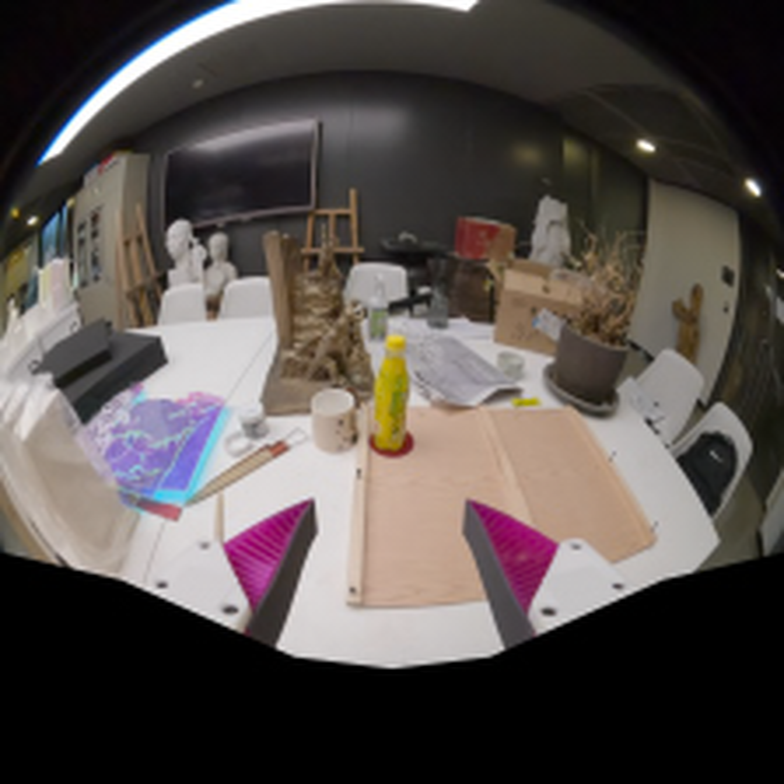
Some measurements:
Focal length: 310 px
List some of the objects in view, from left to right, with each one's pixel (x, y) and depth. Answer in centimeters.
colorful printed sheet: [155, 449], 48.3 cm
white chair: [180, 306], 157.2 cm
white chair: [239, 299], 151.9 cm
black television: [257, 169], 183.4 cm
brown wooden sculpture: [320, 330], 75.0 cm
white mug: [334, 414], 54.2 cm
white chair: [358, 288], 190.7 cm
yellow bottle: [393, 379], 51.0 cm
newspaper: [442, 369], 88.0 cm
cardboard box: [477, 236], 203.5 cm
cardboard box: [526, 295], 96.5 cm
wooden board: [544, 470], 56.3 cm
potted dried plant: [593, 344], 66.0 cm

